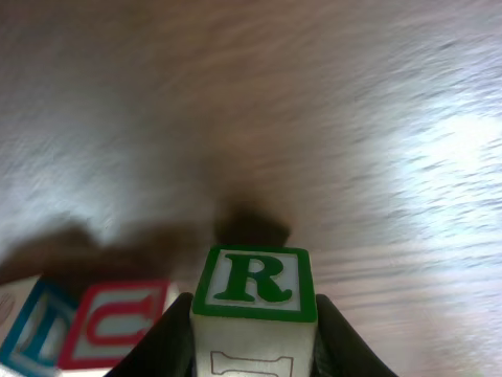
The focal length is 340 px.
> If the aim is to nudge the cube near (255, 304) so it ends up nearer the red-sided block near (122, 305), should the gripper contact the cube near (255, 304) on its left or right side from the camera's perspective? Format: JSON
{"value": "right"}
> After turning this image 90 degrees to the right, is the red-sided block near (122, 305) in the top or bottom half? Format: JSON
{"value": "top"}
